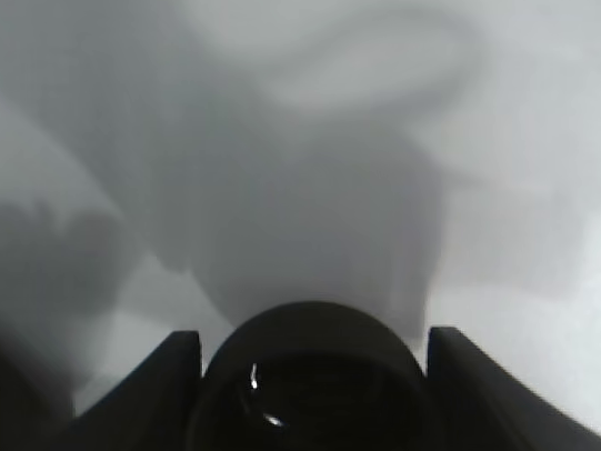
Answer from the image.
From the surface at x=132, y=141, how far is the surface at x=72, y=379 (centimeters)? Leave out the unit.
Answer:
7.5
Say whether the surface at x=32, y=323 is located less than 10 cm from the camera that shot this. Answer yes or no.
Answer:
no
Depth-wise, which is further back, the surface at x=72, y=379 or the surface at x=272, y=144?
Answer:
surface at x=72, y=379
Tell me how far into the scene the surface at x=22, y=214 sits, measured from the camera. In centimeters, please. Leave out the unit.
Answer:
14.1
Tell me how far into the scene the surface at x=132, y=141 sits, measured from the camera. In centimeters, please. Leave out the unit.
Answer:
12.9
